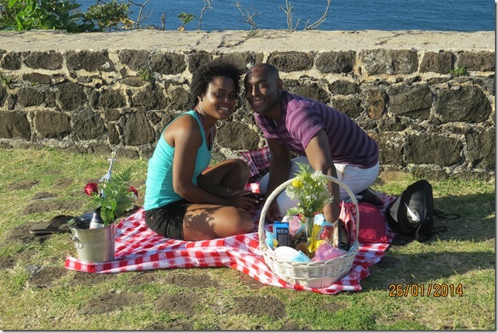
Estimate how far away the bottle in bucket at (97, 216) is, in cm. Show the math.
Edge pixels: (98, 207), (98, 228)
Real size ≈ 12.9 cm
Size in the image = 228 - 207 = 21 px
Focal length ≈ 670 px
Distance = focal length · real size / size in the image = 670 · 12.9 / 21 = 411.6 cm
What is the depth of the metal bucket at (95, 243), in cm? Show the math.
Edge pixels: (71, 239), (115, 239)
Real size ≈ 26.0 cm
Size in the image = 115 - 71 = 44 px
Distance = focal length · real size / size in the image = 670 · 26.0 / 44 = 395.9 cm
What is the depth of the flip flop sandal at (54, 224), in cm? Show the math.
Edge pixels: (29, 230), (69, 227)
Real size ≈ 27.7 cm
Size in the image = √((69 - 29)² + (230 - 227)²) = 40 px
Distance = focal length · real size / size in the image = 670 · 27.7 / 40 = 464.0 cm
